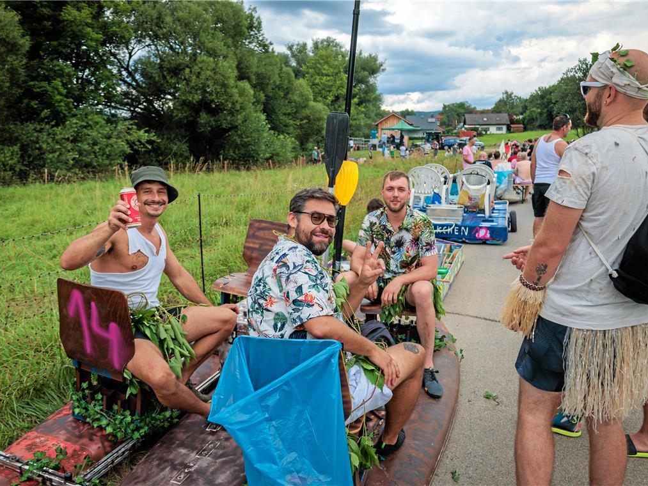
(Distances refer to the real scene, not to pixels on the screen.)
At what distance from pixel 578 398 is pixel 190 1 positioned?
21223 mm

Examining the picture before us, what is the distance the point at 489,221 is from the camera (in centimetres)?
865

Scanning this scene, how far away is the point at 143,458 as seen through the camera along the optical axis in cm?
244

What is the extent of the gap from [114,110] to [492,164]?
1445cm

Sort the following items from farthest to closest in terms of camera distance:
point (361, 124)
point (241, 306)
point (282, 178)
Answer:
point (361, 124), point (282, 178), point (241, 306)

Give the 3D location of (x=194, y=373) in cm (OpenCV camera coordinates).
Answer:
(-103, 104, 340)

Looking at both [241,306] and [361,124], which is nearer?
[241,306]

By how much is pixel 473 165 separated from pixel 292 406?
8.82 m

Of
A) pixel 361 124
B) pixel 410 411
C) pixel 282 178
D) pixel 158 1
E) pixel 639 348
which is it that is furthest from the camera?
pixel 361 124

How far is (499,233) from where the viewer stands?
327 inches

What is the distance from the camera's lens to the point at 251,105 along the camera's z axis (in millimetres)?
19981

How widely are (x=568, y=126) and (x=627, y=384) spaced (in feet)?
18.8

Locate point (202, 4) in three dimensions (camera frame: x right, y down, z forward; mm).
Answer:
(-5436, -10637, 19139)

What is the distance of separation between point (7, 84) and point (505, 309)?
13.7 meters

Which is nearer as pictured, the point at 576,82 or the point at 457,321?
the point at 457,321

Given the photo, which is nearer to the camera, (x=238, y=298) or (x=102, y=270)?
(x=102, y=270)

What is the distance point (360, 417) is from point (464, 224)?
6.90 meters

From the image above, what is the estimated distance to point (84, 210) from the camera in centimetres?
847

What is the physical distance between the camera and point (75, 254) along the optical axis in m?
2.46

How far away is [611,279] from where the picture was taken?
1893 millimetres

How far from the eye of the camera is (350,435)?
207 centimetres

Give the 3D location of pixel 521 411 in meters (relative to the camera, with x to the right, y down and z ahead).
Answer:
(0.94, 0.80, 2.10)

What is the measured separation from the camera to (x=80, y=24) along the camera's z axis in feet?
45.4
